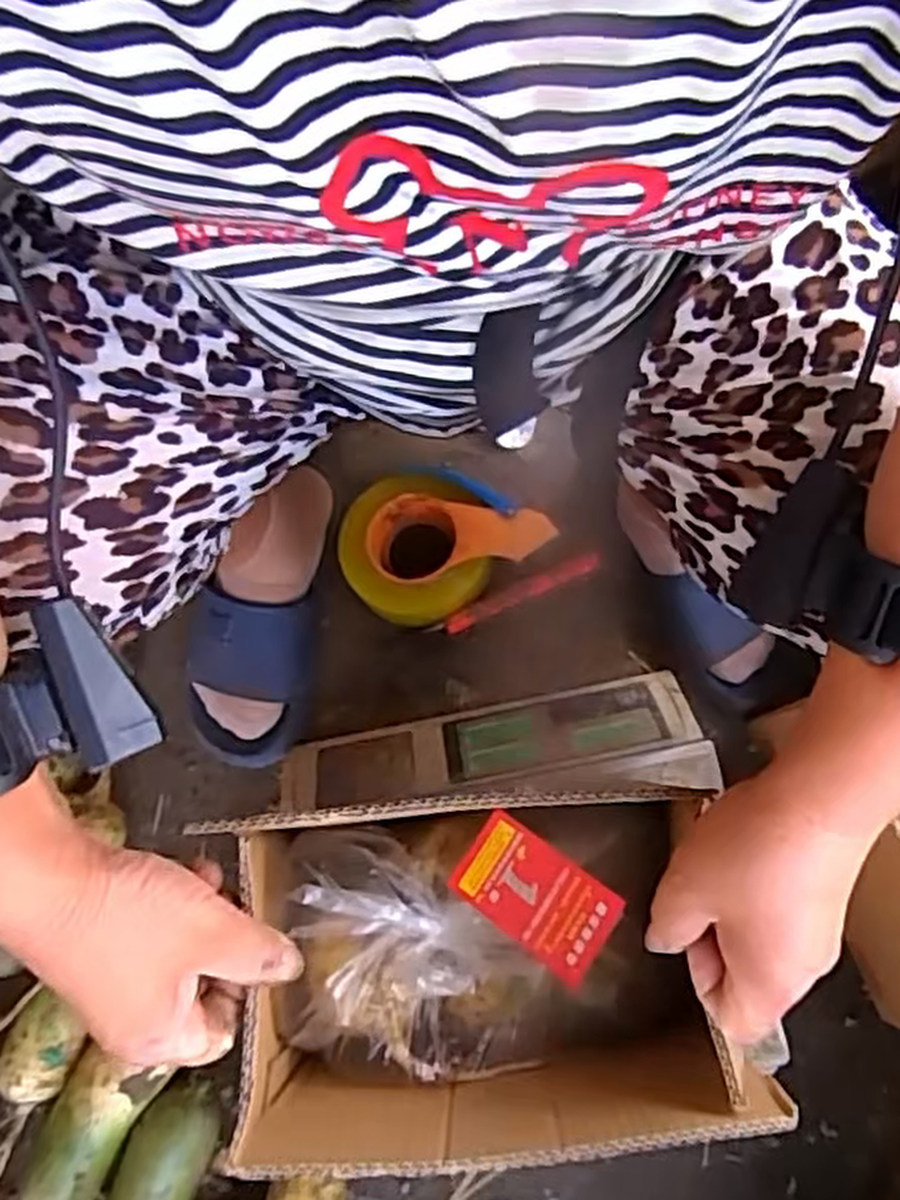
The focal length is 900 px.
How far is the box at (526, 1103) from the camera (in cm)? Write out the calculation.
Edges: (237, 1107), (796, 1103)
Actual size ~ 28.3 cm
Size in pixels = sqrt((796 - 237)**2 + (1107 - 1103)**2) = 559 px
Depth = focal length * actual size / size in pixels = 900 * 28.3 / 559 = 45.6 cm
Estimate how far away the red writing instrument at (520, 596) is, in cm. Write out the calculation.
Edges: (442, 627), (600, 556)
Actual size ~ 14.7 cm
Size in pixels = sqrt((600 - 442)**2 + (627 - 556)**2) = 173 px
Depth = focal length * actual size / size in pixels = 900 * 14.7 / 173 = 76.5 cm
